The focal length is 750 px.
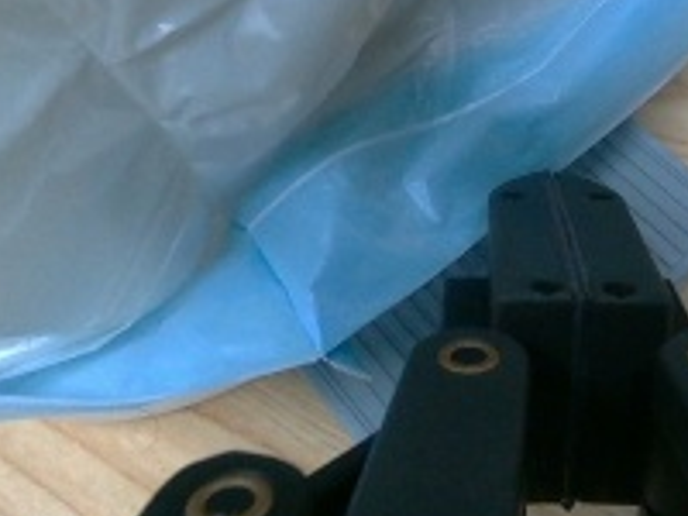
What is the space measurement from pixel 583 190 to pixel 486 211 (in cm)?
1.3

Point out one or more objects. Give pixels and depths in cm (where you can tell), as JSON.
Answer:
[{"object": "grey ribbed pedal", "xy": [665, 201], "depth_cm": 12.2}, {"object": "clear-and-blue plastic bag", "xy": [173, 56]}]

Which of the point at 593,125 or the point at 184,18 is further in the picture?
the point at 593,125

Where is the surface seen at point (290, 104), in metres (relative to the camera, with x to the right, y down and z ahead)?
(-0.005, -0.016, 0.078)

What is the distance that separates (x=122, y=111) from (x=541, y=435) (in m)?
0.052

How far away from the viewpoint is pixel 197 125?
3.02 inches

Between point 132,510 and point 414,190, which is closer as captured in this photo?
point 414,190

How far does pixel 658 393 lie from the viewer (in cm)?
6.8

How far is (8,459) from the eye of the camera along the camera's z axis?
138 millimetres

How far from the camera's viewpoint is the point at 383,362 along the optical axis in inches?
4.14

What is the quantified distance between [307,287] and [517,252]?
0.027 meters

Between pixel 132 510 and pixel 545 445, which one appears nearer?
pixel 545 445

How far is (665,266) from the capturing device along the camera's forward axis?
0.384 feet

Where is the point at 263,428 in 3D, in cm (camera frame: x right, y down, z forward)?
(-1.2, 2.7, 12.7)

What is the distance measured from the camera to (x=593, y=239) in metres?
0.083

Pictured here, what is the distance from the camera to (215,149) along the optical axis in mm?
81

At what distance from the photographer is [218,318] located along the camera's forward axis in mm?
93
